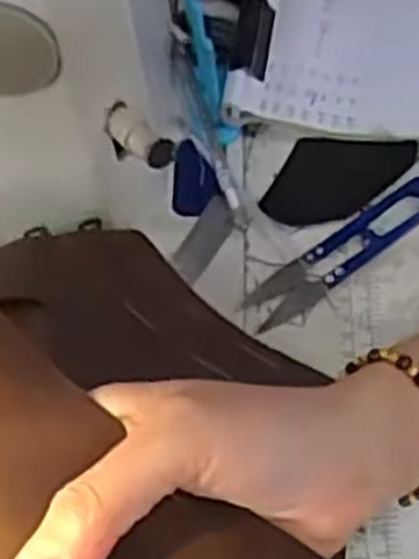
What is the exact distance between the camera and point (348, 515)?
269 mm

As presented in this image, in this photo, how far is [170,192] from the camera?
48.5 cm

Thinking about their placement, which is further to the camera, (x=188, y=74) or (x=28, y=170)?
(x=188, y=74)

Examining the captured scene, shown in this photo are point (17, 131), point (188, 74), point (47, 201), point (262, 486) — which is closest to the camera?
point (262, 486)

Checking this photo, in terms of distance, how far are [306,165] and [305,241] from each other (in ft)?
0.160

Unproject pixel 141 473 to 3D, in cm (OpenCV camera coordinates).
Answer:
(-1.7, 4.9, 23.1)

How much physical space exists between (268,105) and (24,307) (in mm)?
177

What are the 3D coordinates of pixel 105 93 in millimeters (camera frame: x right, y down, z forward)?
(-44, -79, 407)

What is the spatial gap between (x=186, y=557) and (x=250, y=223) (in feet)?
0.878

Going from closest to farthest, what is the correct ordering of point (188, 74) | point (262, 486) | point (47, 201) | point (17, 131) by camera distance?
point (262, 486) → point (17, 131) → point (47, 201) → point (188, 74)

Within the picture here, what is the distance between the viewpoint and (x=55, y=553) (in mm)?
222

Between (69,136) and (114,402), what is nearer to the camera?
(114,402)

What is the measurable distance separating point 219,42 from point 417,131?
120 millimetres

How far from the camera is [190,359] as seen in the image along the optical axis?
419 mm

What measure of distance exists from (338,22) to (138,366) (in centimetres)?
23.8

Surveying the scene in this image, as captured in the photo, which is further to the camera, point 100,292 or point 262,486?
point 100,292

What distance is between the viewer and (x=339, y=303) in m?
0.448

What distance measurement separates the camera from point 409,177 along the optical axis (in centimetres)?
47.1

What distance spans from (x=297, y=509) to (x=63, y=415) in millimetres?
71

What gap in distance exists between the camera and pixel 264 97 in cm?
50.2

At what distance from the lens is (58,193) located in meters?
0.452

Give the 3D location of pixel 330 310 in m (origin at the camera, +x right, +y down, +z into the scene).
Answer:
(0.059, 0.015, 0.448)

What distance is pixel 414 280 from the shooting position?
0.445 meters
